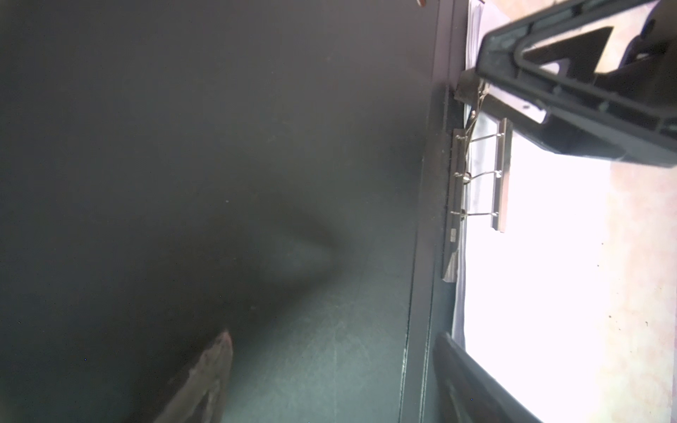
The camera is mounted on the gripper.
Q1. Someone directly behind the camera, looking where it looks, wants to face the files seen at 531,274. Should they turn left or right?
A1. Right.

Q2. If paint floods the photo upward from the bottom, does the files seen at 531,274 stay clear of it longer than the metal clip seen at 469,178?
A2. No.

